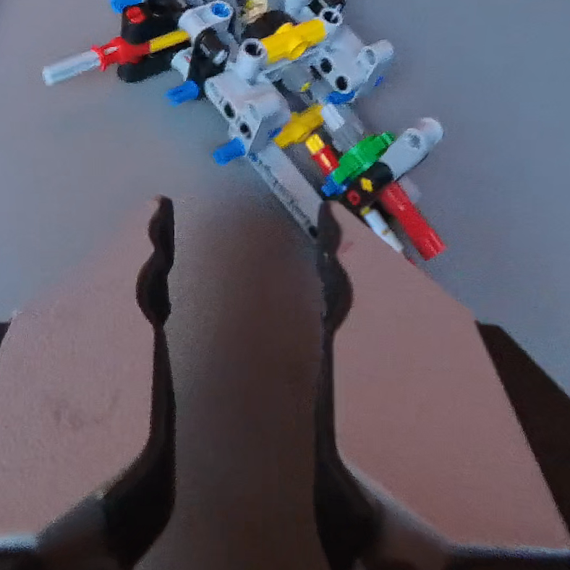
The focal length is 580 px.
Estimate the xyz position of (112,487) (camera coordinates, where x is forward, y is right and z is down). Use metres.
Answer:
(0.068, -0.021, 0.023)

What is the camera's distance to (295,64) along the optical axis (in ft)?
0.595

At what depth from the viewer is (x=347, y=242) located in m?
0.114

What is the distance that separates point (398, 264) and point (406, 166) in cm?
7.6

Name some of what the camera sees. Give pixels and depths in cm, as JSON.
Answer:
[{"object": "grey table", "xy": [4, 205], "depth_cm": 15.4}]

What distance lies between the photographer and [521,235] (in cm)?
22.5

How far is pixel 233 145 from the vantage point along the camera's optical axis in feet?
0.577

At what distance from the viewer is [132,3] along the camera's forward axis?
0.564ft

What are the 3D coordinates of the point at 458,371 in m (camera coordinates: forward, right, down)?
(0.087, 0.025, 0.012)

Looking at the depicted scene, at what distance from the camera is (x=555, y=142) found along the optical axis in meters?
0.247

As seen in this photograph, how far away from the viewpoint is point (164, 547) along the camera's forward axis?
14.8cm

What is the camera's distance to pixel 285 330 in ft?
0.579
